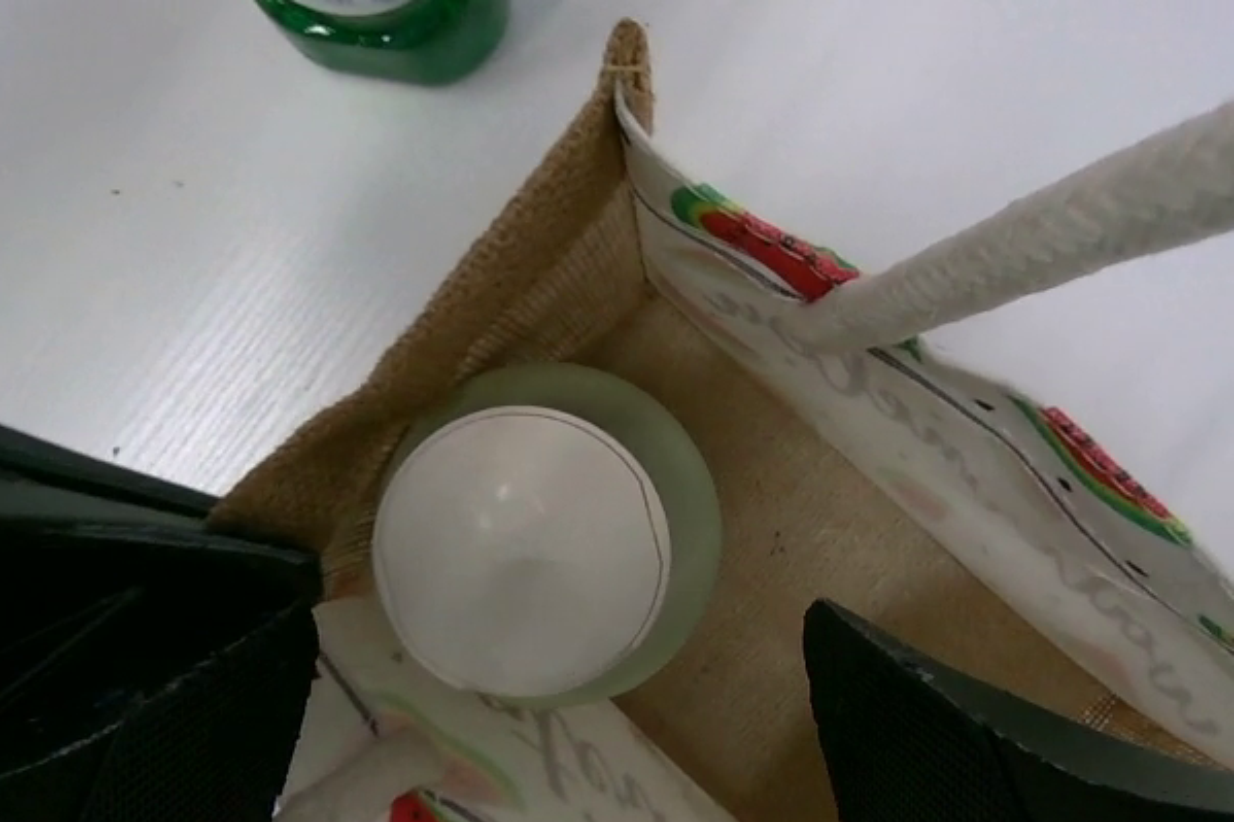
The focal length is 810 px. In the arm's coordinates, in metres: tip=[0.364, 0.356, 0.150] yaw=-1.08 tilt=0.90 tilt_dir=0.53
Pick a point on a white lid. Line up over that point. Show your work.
White lid: pixel (522, 540)
Where the gripper would land: (554, 610)
Offset right in the picture ≈ -0.003 m
Offset up in the picture ≈ 0.013 m
Picture right, in the arm's axes = (cos(yaw), sin(yaw)) = (cos(-1.08), sin(-1.08)) = (0.471, -0.882)
Picture up, in the arm's axes = (-sin(yaw), cos(yaw)) = (0.882, 0.471)
Move = offset right × picture right + offset up × picture up = -0.003 × (0.471, -0.882) + 0.013 × (0.882, 0.471) = (0.010, 0.009) m
Target = tip + move = (0.364, 0.356) + (0.010, 0.009) = (0.374, 0.365) m
Distance to move = √(0.010² + 0.009²) = 0.013 m
Lined up before the move (within 0.02 m)? 0.013 < 0.02, so yes
